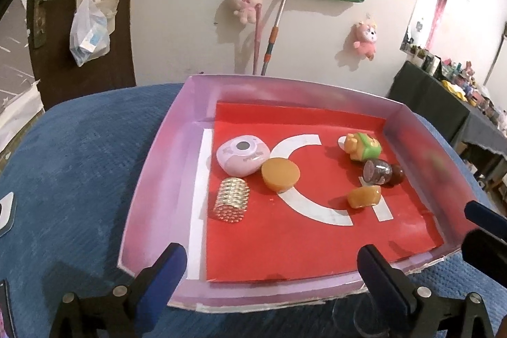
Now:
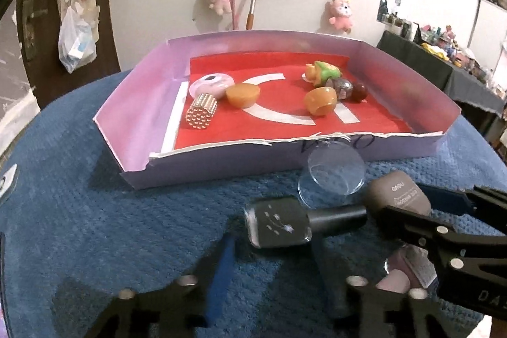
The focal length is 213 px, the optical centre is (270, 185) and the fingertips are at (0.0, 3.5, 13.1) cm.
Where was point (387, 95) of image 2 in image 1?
[416, 166]
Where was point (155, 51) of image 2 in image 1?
[179, 96]
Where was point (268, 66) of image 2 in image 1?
[303, 123]
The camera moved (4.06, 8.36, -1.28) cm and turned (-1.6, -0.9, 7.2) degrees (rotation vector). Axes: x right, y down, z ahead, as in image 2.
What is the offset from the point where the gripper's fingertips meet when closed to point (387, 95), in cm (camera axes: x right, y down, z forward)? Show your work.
Same point in image 1: (416, 166)
Lens distortion: too large to triangulate
Depth ≈ 25.7 cm
Right of the camera ≈ 17.1 cm
Down from the camera ≈ -13.2 cm
From the fingertips = (right, down, depth) - fingertips = (17.1, -13.2, 25.7) - (0.0, 3.5, 13.1) = (17.1, -16.7, 12.6) cm
Between the fingers? no
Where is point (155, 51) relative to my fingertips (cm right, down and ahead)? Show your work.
Same point in image 1: (179, 96)
Lens distortion: too large to triangulate
Depth ≈ 18.8 cm
Right of the camera ≈ -13.6 cm
Down from the camera ≈ -15.8 cm
From the fingertips = (right, down, depth) - fingertips = (-13.6, -15.8, 18.8) - (0.0, 3.5, 13.1) = (-13.6, -19.3, 5.7) cm
Between the fingers? no
